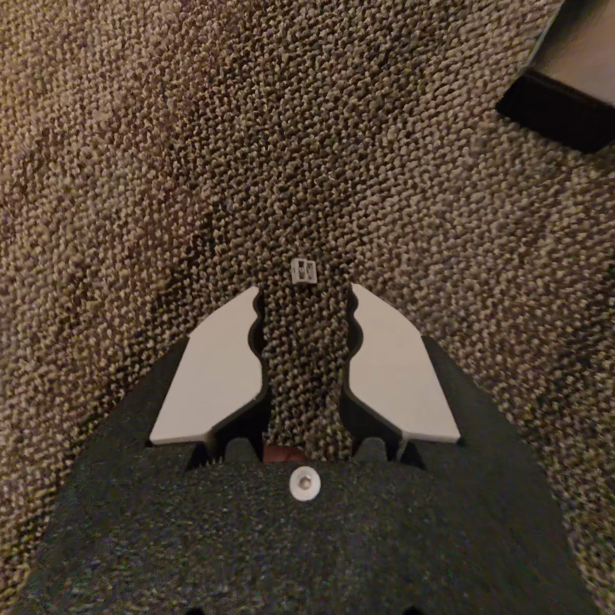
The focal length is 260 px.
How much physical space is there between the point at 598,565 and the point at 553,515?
0.750 feet

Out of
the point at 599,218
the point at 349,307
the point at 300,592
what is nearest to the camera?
the point at 300,592

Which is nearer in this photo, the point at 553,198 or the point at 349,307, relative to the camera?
the point at 349,307

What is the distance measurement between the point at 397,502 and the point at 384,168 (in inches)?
8.08

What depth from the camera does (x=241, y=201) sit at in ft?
0.640

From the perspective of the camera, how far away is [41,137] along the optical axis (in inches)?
8.08

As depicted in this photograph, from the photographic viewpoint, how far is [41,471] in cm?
18.8

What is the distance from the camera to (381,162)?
19.2 cm

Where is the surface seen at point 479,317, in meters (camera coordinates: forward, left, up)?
(0.183, -0.122, -0.007)

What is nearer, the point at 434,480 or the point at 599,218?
the point at 434,480

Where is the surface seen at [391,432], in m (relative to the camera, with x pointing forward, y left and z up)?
(0.064, -0.021, -0.031)

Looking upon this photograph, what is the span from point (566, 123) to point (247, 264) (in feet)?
0.784

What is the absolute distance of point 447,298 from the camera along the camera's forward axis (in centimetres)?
18.4

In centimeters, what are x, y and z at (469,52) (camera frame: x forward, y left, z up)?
(19.4, -12.2, 19.2)

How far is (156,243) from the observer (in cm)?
19.5

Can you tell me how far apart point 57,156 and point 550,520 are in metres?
0.329

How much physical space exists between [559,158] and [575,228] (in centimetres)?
5.3

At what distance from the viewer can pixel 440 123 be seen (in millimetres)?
192

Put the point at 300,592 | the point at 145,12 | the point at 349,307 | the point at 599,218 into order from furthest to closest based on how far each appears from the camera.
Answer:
the point at 145,12, the point at 599,218, the point at 349,307, the point at 300,592

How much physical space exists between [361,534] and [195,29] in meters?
0.321

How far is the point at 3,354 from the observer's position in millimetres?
194

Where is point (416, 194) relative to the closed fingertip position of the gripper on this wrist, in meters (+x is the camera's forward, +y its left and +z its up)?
(0.046, -0.081, 0.074)

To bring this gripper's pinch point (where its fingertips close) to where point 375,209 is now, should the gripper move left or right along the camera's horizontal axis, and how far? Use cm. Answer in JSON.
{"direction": "right", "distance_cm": 5.1}

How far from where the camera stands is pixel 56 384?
19.1 centimetres

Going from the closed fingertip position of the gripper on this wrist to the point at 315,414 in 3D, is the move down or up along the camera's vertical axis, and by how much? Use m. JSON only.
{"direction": "down", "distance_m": 0.086}

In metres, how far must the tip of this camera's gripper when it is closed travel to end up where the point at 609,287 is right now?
0.214
